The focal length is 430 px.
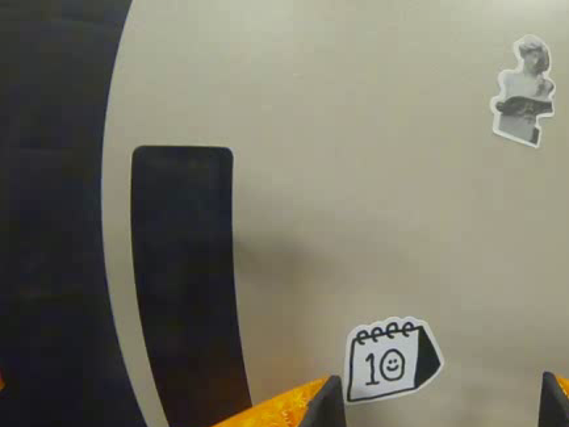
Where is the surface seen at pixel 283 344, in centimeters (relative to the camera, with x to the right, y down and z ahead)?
(-0.2, 5.0, 14.4)

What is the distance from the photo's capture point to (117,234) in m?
0.136

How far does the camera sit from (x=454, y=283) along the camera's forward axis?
0.506 ft

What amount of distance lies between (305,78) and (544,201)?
115 millimetres

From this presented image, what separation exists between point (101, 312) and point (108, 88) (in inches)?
3.24

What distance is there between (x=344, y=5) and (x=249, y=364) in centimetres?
15.0

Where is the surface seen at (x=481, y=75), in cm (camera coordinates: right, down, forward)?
(7.5, -6.5, 15.4)

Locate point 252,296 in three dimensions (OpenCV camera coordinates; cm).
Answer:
(-1.1, 3.0, 14.3)

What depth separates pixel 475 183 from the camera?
155mm

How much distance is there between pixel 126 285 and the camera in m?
0.136

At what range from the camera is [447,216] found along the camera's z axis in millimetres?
153

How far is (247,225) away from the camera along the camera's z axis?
143 millimetres

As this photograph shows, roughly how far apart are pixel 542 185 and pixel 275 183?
11.2 centimetres

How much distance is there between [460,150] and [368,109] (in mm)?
40

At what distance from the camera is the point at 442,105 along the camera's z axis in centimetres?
15.2

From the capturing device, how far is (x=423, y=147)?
0.151m

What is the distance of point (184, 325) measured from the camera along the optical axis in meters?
0.138
